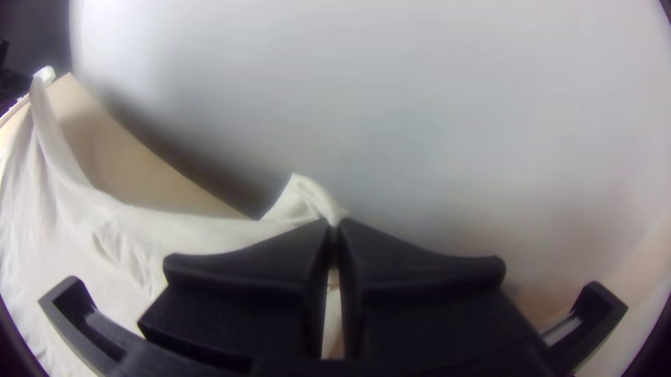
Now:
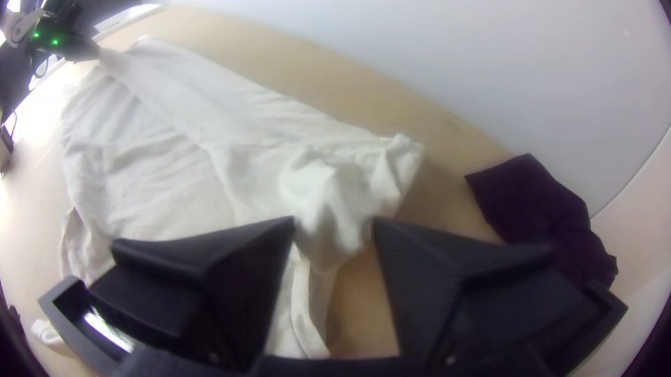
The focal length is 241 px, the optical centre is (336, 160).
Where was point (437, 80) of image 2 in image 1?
[372, 196]
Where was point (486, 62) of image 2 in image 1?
[465, 164]
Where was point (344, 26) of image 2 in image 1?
[214, 107]
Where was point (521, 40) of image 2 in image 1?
[537, 116]
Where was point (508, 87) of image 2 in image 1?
[500, 198]
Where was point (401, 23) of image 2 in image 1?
[297, 98]
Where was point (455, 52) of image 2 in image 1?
[404, 150]
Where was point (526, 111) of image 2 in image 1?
[523, 225]
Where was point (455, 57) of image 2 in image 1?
[404, 158]
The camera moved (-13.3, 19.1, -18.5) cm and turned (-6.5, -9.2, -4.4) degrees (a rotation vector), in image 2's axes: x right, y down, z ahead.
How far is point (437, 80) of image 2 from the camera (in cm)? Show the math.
In image 1: (372, 196)
Lens distortion: too large to triangulate
Estimated depth ≈ 47.2 cm
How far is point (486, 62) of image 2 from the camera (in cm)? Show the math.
In image 1: (465, 164)
Lens distortion: too large to triangulate
Estimated depth ≈ 39.0 cm
